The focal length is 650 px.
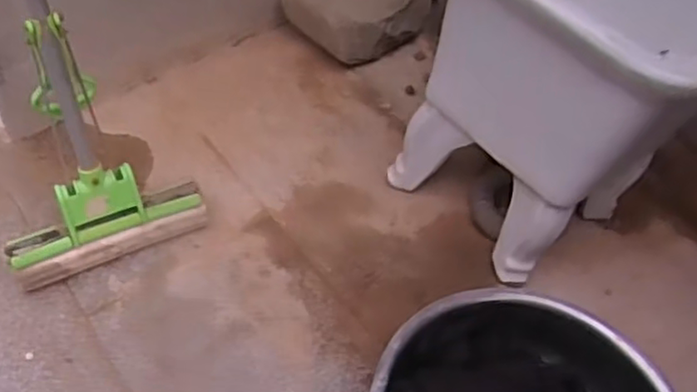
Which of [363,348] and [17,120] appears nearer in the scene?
[363,348]

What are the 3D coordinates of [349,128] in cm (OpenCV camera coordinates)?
(-0.2, -10.6, 107.8)

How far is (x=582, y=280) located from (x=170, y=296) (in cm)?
57.3

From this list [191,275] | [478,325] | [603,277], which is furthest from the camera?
[603,277]

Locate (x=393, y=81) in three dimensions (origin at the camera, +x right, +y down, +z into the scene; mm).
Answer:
(71, -189, 1147)

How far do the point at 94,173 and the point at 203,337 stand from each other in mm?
247

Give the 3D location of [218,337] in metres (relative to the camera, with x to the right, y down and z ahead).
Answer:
(-0.166, 0.180, 0.803)

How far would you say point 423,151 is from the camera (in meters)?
0.940

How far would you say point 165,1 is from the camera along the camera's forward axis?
3.397ft

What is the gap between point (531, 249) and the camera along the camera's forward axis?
85.9cm

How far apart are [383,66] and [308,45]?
0.447ft

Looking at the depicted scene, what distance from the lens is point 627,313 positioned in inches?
36.36

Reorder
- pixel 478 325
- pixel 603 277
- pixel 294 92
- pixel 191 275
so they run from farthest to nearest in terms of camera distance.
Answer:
1. pixel 294 92
2. pixel 603 277
3. pixel 191 275
4. pixel 478 325

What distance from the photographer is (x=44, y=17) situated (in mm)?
663

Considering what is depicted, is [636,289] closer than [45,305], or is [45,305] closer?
[45,305]

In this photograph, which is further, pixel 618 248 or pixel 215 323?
pixel 618 248

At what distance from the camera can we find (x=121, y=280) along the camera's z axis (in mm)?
849

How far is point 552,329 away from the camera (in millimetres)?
846

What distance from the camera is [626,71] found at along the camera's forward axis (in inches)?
25.08

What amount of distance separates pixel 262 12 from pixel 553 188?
61.4 cm

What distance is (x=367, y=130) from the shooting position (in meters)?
1.077

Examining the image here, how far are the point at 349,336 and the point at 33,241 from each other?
429 mm

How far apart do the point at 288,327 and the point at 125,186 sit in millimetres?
279
